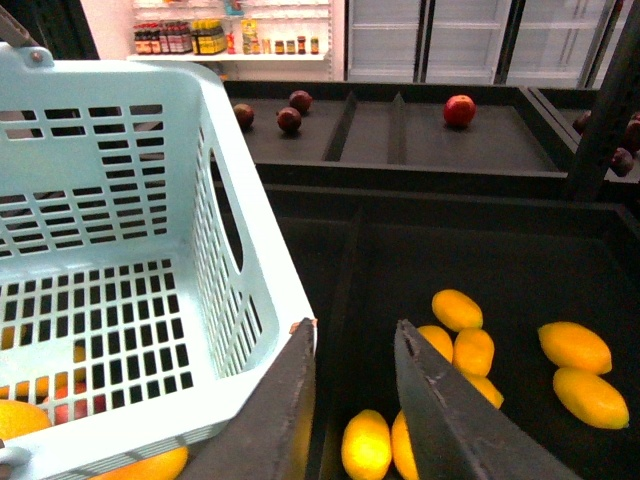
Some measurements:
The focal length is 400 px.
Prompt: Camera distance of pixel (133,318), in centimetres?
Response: 38.4 centimetres.

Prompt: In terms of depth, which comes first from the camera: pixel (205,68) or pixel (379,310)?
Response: Pixel (205,68).

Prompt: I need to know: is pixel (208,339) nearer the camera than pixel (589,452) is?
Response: Yes.

